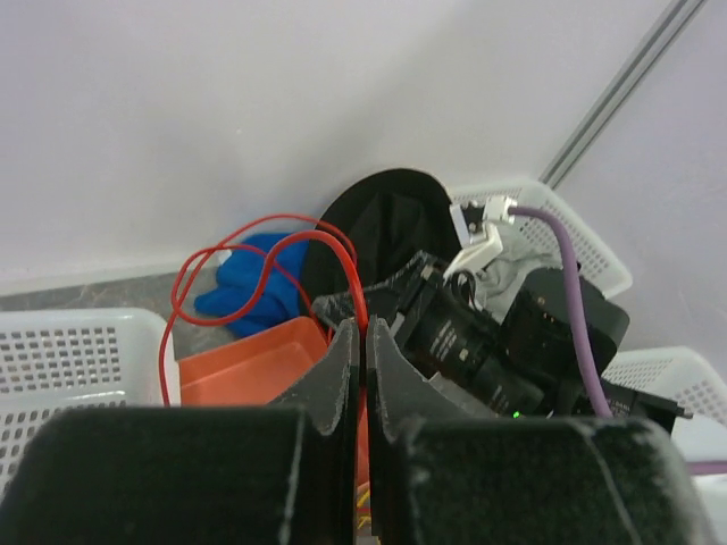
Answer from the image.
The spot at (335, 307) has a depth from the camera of 0.40 meters.
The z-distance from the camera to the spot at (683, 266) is 0.67 meters.
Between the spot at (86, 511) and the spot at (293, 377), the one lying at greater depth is the spot at (293, 377).
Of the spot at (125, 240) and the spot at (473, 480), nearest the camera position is the spot at (473, 480).
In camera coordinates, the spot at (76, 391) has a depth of 0.44 meters.
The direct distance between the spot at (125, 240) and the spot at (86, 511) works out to 0.59 meters.
